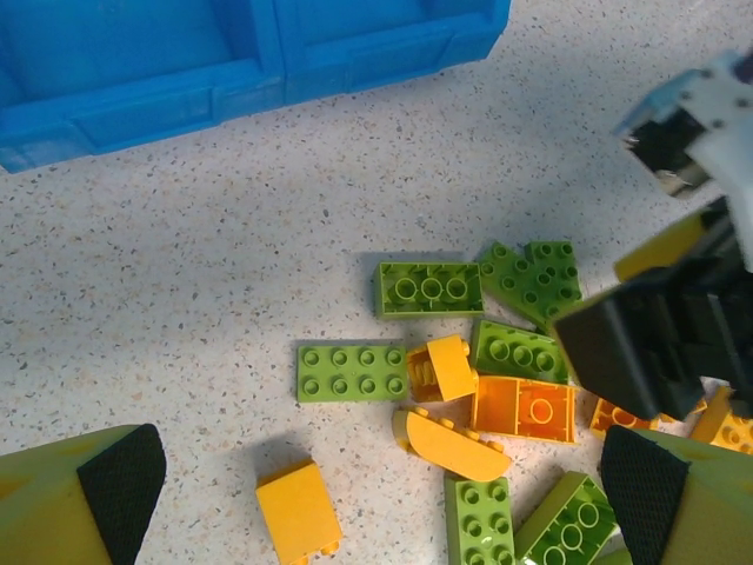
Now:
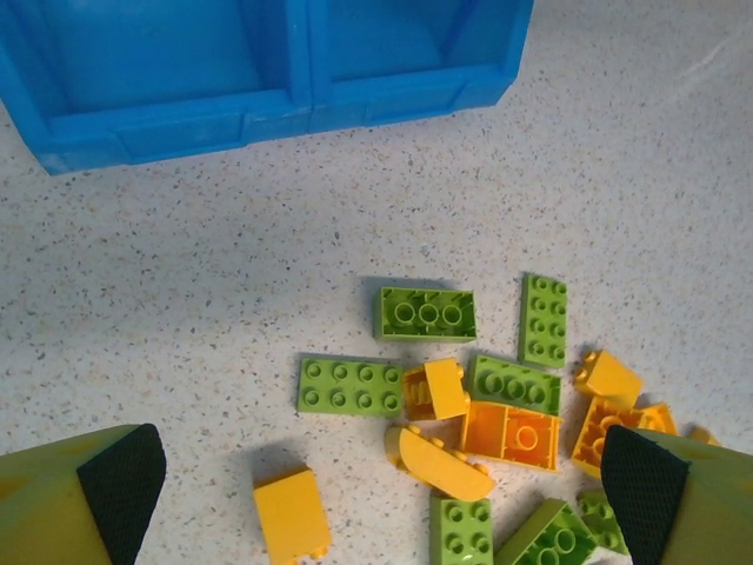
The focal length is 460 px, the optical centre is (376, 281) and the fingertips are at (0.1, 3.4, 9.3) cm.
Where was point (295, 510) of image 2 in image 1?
[301, 506]
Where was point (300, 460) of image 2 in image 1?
[305, 452]
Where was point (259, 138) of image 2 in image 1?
[233, 114]
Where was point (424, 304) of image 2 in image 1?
[426, 278]
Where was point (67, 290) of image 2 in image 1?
[44, 294]
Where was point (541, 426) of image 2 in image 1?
[556, 397]
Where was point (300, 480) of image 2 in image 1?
[305, 474]
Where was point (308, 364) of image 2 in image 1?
[305, 352]
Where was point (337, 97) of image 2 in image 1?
[311, 61]
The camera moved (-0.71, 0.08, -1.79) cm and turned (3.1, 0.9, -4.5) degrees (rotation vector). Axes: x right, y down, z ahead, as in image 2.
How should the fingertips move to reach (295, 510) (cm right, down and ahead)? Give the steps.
In image 1: (301, 506)
Lens distortion: small
Corrected for the turn = (301, 506) rotated by (-3.1, -0.9, 4.5) degrees = (272, 531)
Parallax in x = 272 − 295 = -23 px
Pixels from centre = 272 − 376 = -104 px
Depth = (focal length × move right − pixels from centre × move ahead) / parallax = (460 × (-0.71) − (-104) × (-1.79)) / (-23) = (-326.6 − 186.16) / (-23) = -512.76 / (-23) = 22.3 cm
Right of the camera = (x − centre x) × depth / focal length = (295 − 376) × 22.3 / 460 = -3.9 cm
Down from the camera = (y − centre y) × depth / focal length = (510 − 281) × 22.3 / 460 = 11.1 cm
Offset = (right, down, depth) − fingertips = (-3.9, 11.1, 22.3) − (0.1, 3.4, 9.3) = (-4.0, 7.7, 13.0) cm
If I closed now, would that point be between the fingertips? no
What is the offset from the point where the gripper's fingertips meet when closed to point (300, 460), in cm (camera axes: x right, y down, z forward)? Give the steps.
In image 1: (305, 452)
Lens distortion: small
Corrected for the turn = (305, 452) rotated by (-3.1, -0.9, 4.5) degrees = (281, 475)
Parallax in x = 281 − 300 = -19 px
Pixels from centre = 281 − 376 = -95 px
Depth = (focal length × move right − pixels from centre × move ahead) / parallax = (460 × (-0.71) − (-95) × (-1.79)) / (-19) = (-326.6 − 170.05) / (-19) = -496.65 / (-19) = 26.1 cm
Right of the camera = (x − centre x) × depth / focal length = (300 − 376) × 26.1 / 460 = -4.3 cm
Down from the camera = (y − centre y) × depth / focal length = (460 − 281) × 26.1 / 460 = 10.2 cm
Offset = (right, down, depth) − fingertips = (-4.3, 10.2, 26.1) − (0.1, 3.4, 9.3) = (-4.4, 6.8, 16.8) cm
If I closed now, would that point be between the fingertips? no
